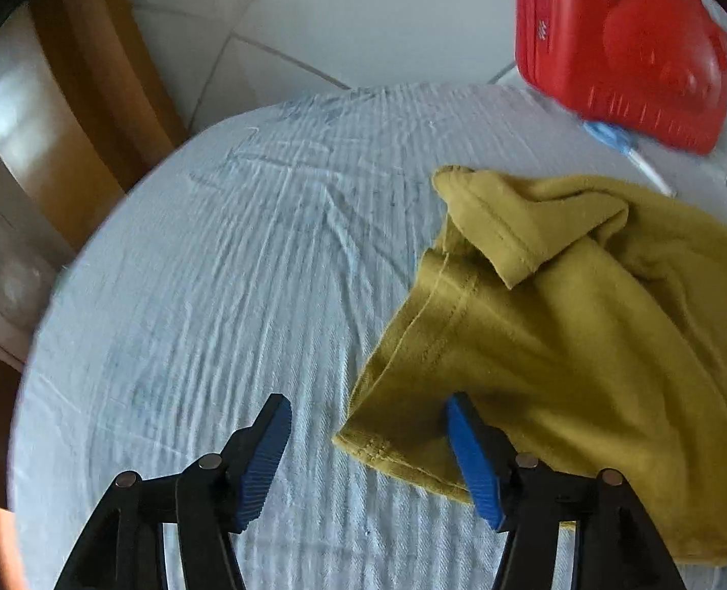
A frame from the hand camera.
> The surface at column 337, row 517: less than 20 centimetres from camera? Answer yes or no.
Yes
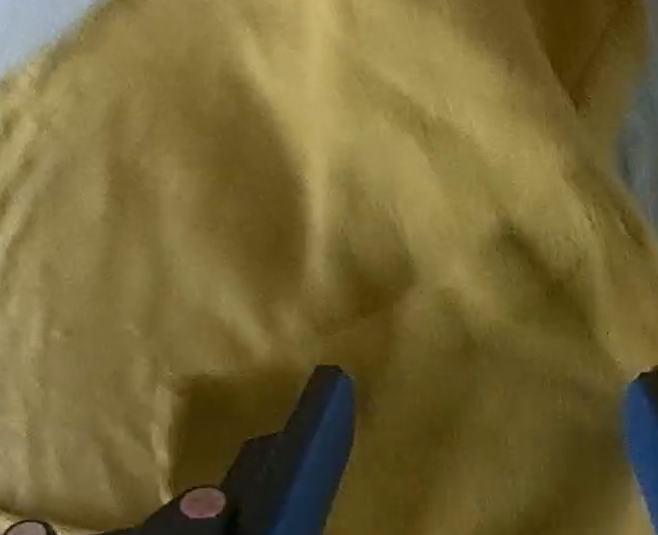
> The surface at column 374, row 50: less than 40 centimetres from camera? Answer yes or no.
Yes
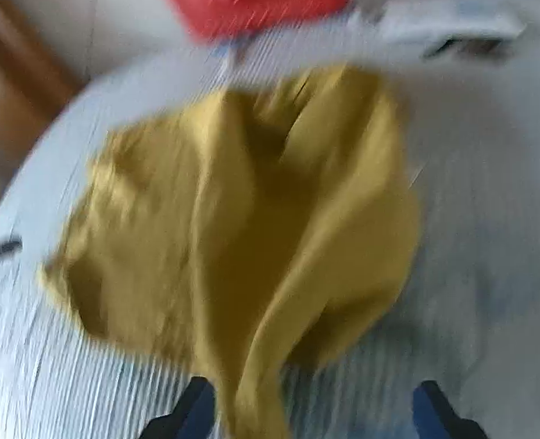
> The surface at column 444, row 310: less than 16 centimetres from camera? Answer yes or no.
No
